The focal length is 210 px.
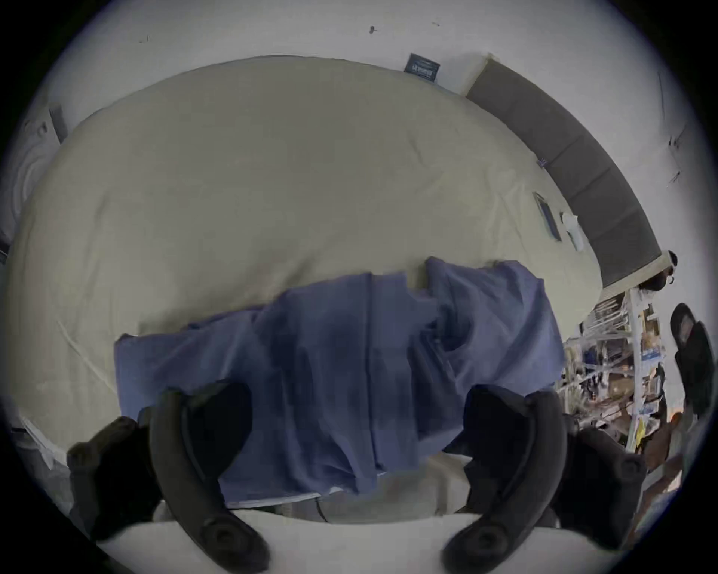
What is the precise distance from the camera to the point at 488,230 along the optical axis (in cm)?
25.9

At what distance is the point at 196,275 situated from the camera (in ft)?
0.43

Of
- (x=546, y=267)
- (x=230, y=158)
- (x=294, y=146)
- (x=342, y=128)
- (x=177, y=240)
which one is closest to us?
(x=177, y=240)

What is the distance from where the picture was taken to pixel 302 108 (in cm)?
24.6

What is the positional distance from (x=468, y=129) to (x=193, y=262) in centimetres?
64.6

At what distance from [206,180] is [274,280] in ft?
0.45

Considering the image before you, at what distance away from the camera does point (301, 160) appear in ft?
0.66

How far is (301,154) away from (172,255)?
169 millimetres

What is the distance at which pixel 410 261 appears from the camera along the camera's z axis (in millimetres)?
193

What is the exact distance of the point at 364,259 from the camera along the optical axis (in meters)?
0.18

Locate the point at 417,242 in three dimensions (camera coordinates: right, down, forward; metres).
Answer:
(0.058, -0.046, 0.204)

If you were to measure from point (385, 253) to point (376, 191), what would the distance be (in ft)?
0.25

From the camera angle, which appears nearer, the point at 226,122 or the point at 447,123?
the point at 226,122

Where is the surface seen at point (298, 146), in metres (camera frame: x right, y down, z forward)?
(-0.071, -0.166, 0.207)

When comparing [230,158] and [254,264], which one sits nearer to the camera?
[254,264]

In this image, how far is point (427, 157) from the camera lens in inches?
10.91

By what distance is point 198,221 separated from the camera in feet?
0.47

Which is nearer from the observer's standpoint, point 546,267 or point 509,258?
point 509,258

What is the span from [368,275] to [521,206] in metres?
0.41

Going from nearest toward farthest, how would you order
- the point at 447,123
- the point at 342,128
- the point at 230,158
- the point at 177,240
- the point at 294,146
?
1. the point at 177,240
2. the point at 230,158
3. the point at 294,146
4. the point at 342,128
5. the point at 447,123

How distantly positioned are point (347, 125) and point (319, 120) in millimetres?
43

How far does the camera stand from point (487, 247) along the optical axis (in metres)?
0.24

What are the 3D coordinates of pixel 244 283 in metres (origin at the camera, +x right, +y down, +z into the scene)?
(-0.084, -0.004, 0.141)
